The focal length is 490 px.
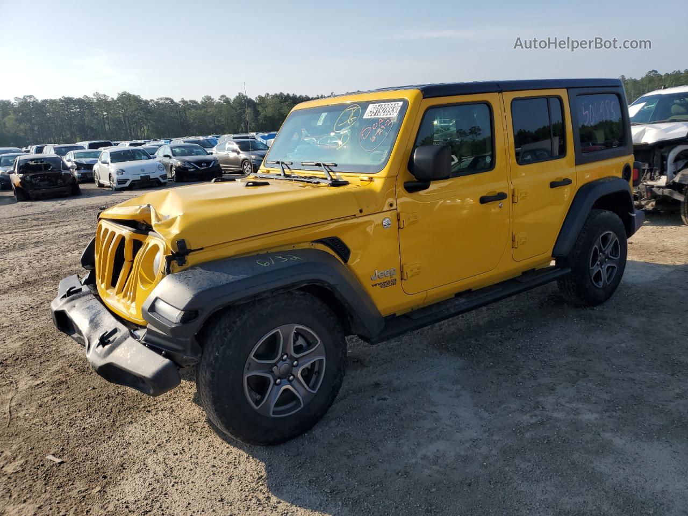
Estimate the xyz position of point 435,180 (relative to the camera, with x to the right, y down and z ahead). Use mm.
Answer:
(624, -529, 3324)

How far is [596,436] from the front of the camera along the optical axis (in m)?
2.90

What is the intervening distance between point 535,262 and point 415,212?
1.55 m

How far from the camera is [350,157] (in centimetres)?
348

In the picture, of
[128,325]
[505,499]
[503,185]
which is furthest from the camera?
[503,185]

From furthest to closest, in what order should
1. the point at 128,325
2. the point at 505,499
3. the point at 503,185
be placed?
1. the point at 503,185
2. the point at 128,325
3. the point at 505,499

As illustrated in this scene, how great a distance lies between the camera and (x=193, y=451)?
9.84ft

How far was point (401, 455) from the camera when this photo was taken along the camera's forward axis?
9.30ft

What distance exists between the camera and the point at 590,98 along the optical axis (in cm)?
452

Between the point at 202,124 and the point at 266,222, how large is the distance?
80331 millimetres

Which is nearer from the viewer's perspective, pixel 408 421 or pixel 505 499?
pixel 505 499

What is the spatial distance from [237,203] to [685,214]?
7.64 m

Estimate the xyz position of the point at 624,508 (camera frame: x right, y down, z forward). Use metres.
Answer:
(1.37, 1.22, 2.36)

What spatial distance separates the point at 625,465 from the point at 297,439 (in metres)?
1.87

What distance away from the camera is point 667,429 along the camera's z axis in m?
2.94

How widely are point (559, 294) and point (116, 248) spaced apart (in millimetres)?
4244

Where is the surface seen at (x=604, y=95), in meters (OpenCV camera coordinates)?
(2.50, -1.56, 4.66)

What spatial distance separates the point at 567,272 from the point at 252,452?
3154 millimetres

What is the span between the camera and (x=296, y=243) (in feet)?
9.58

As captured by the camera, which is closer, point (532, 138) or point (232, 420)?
point (232, 420)

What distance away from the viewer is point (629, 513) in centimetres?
233

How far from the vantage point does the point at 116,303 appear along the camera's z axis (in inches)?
126

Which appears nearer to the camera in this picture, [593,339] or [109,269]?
[109,269]
